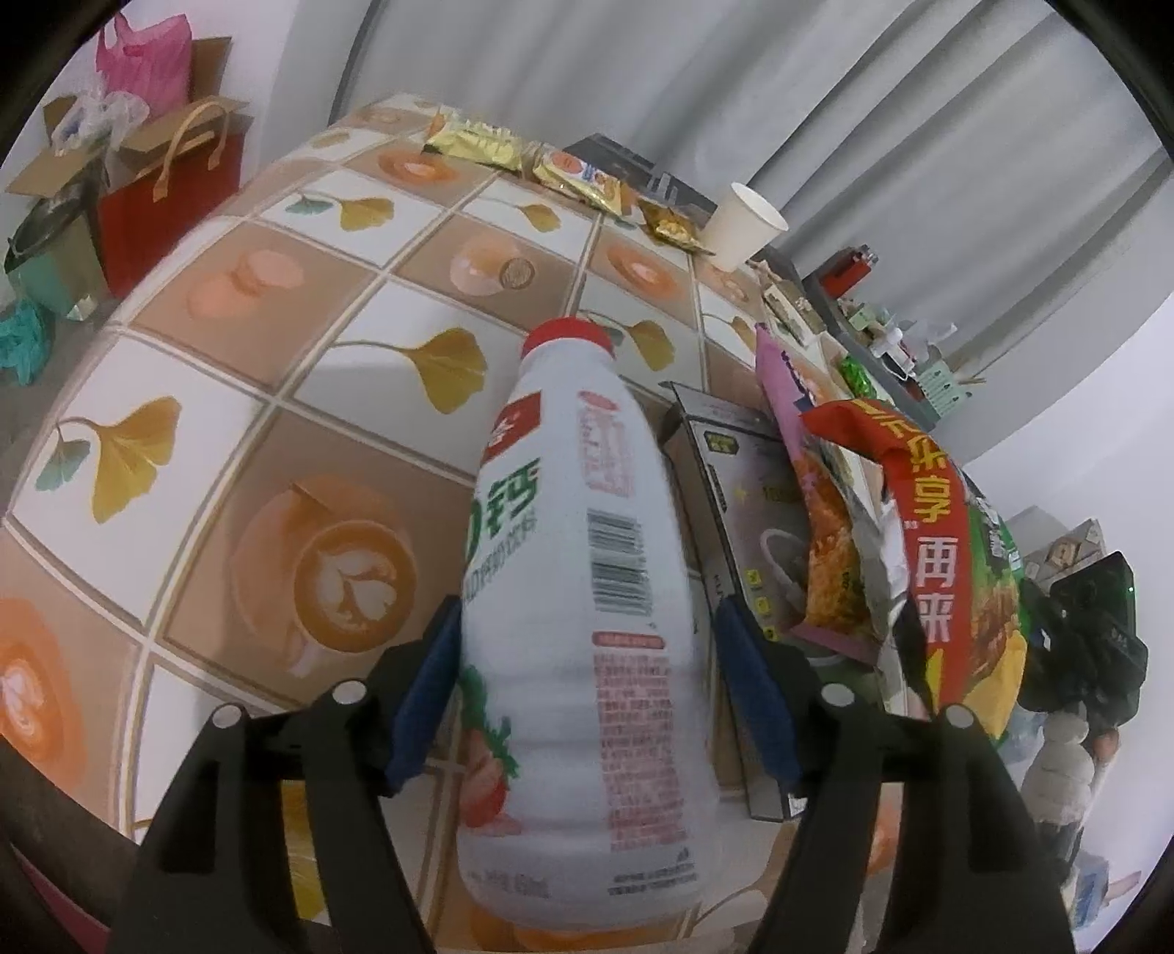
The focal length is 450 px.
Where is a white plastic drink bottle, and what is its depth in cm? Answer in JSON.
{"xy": [580, 587], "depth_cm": 9.2}
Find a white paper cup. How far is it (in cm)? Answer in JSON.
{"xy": [741, 224], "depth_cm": 36.9}
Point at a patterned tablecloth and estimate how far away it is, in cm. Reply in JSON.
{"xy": [293, 353], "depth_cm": 15.2}
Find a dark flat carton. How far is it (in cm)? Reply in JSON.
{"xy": [734, 529], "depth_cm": 18.8}
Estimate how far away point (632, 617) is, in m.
0.091
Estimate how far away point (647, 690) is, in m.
0.083
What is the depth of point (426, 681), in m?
0.080
